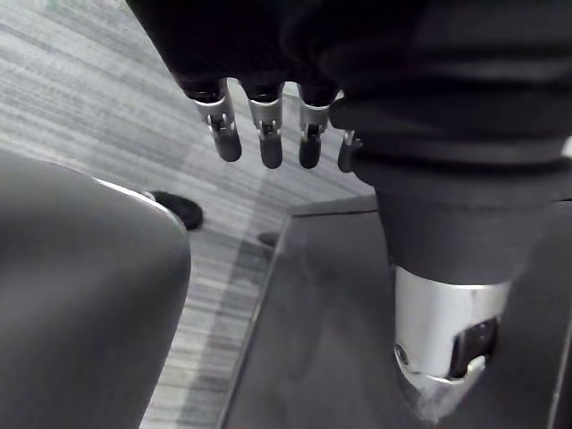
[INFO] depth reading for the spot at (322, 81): 3.1 in.
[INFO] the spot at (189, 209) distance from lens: 22.7 in.
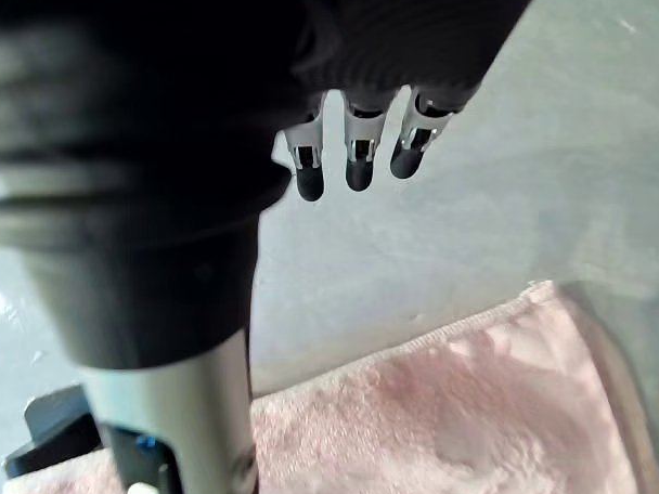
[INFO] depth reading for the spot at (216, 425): 2.5 in.
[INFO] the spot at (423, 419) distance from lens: 9.1 in.
